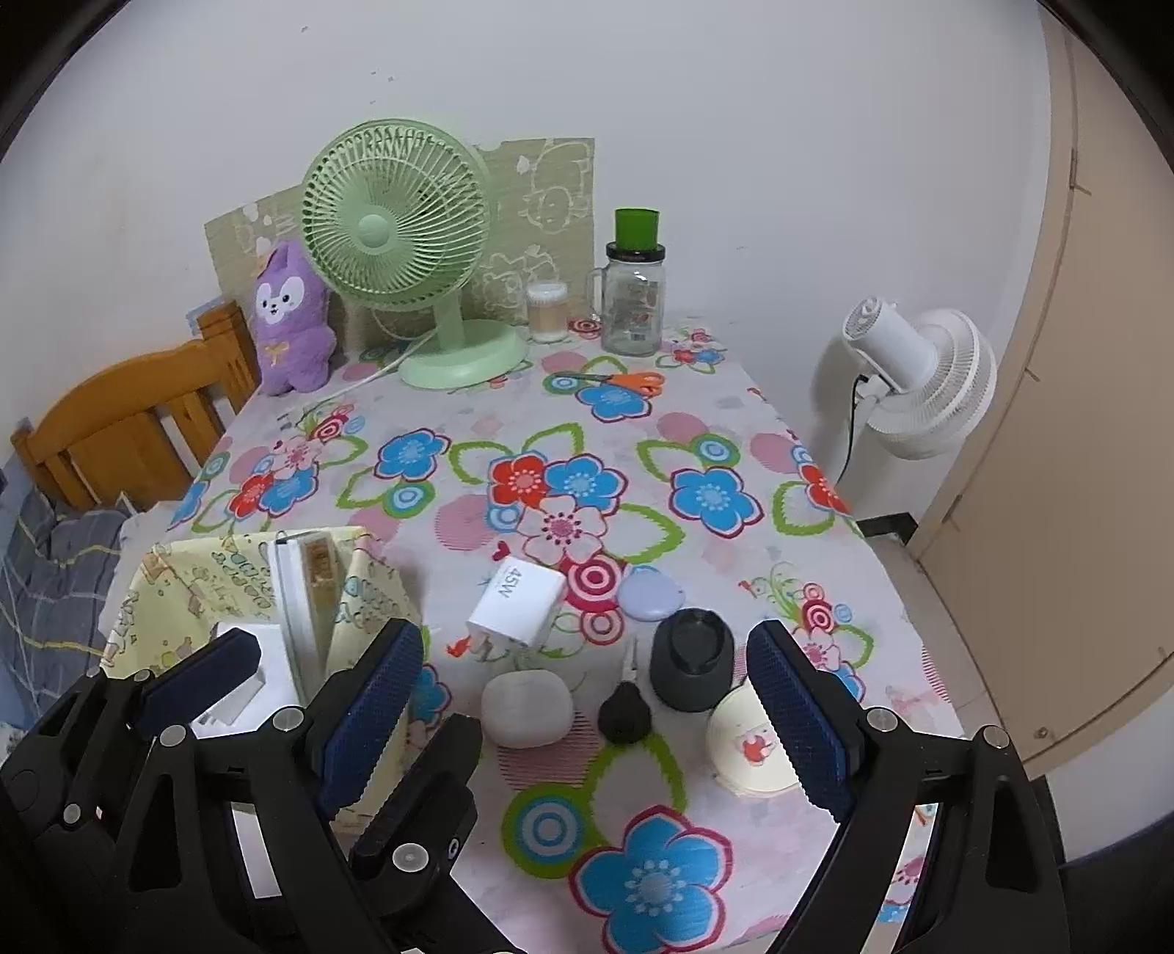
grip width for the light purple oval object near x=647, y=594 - 0.039 meters
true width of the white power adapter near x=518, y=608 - 0.046 meters
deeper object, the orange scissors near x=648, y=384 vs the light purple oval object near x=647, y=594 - the orange scissors
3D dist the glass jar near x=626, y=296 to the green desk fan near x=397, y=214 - 0.284 meters
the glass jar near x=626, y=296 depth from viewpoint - 0.503 meters
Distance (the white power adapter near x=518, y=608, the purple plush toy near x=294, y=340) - 0.494 meters
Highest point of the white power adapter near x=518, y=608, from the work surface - 0.026 meters
